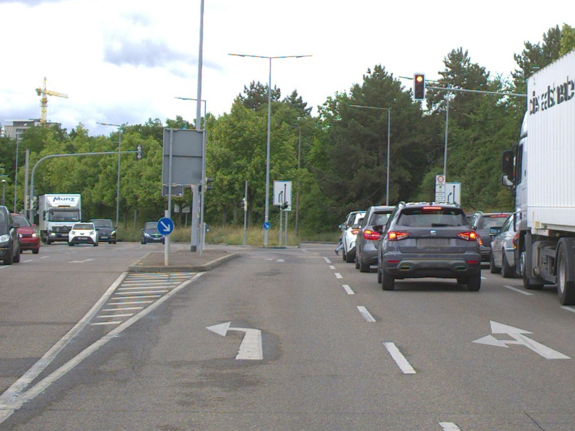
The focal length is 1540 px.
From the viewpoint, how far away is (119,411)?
11.0 meters

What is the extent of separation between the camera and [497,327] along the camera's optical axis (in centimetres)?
1860

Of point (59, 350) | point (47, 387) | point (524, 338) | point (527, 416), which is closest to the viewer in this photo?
point (527, 416)

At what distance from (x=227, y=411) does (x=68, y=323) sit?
817cm

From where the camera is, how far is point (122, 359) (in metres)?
14.6

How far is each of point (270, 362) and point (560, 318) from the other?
6900 millimetres

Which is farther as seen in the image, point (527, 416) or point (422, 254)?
point (422, 254)

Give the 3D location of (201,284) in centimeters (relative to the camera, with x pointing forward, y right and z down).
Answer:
(2819, -158, 125)

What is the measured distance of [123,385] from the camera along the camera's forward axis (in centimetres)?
1248

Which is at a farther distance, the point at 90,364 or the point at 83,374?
the point at 90,364

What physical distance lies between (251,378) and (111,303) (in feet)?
31.8

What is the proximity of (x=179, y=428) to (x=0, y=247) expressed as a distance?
101ft

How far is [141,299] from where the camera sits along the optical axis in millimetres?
23898

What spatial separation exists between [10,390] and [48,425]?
2.08m

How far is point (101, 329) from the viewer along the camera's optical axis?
58.8 ft

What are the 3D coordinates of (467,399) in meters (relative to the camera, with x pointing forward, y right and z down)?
(11.76, 1.38, 1.40)

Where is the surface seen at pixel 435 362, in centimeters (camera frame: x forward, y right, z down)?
(1445, 139, 137)

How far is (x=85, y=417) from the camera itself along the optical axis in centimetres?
1074

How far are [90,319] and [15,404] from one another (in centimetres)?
848

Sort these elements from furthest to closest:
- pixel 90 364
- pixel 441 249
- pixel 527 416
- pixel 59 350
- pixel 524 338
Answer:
pixel 441 249 → pixel 524 338 → pixel 59 350 → pixel 90 364 → pixel 527 416

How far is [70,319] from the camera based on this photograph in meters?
19.5

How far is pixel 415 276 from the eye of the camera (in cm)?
2662

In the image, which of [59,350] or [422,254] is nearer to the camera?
[59,350]
